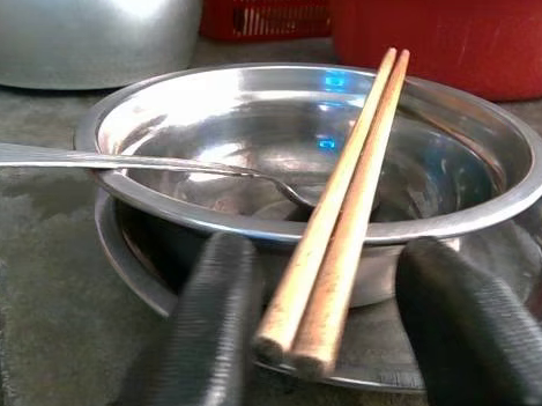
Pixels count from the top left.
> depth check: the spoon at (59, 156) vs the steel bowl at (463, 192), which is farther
steel bowl
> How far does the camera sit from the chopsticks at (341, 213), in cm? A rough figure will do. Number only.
11
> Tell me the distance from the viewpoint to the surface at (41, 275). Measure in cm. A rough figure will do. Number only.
17
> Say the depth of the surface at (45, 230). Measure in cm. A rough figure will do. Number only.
20
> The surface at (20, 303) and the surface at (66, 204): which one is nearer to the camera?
surface at (20, 303)
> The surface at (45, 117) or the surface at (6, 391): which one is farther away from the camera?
surface at (45, 117)
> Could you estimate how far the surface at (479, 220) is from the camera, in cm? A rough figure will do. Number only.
11
